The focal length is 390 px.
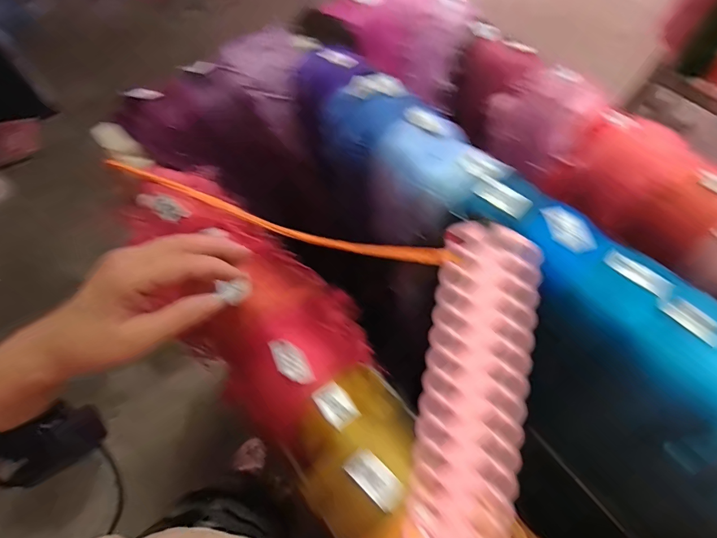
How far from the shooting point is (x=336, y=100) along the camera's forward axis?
0.40 meters

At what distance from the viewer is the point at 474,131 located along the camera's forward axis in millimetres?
478

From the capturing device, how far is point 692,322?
248mm

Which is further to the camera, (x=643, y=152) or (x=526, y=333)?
(x=643, y=152)

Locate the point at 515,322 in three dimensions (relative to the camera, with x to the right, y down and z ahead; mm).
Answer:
(112, 38, 280)

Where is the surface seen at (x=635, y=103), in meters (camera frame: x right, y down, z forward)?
(1.113, -0.663, 1.581)

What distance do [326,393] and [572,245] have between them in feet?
0.70

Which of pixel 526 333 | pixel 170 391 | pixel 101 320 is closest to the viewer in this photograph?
pixel 101 320

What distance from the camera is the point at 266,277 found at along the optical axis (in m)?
0.35

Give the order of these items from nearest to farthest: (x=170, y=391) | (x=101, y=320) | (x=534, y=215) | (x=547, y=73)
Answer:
1. (x=101, y=320)
2. (x=534, y=215)
3. (x=547, y=73)
4. (x=170, y=391)

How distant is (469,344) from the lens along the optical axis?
285 mm

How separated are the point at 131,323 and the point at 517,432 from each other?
256mm

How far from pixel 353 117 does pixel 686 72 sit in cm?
143.6

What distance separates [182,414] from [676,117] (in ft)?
7.12

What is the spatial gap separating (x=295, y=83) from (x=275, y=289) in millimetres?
232

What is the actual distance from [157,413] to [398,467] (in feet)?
4.25

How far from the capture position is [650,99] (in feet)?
5.11

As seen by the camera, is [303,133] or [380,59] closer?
[303,133]

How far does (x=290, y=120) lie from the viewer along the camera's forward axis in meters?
0.45

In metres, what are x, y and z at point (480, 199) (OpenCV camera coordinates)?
(0.100, -0.056, 0.321)

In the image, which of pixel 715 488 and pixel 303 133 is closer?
pixel 715 488

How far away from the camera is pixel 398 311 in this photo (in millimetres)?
507

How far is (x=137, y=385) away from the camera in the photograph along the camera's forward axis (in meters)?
1.47
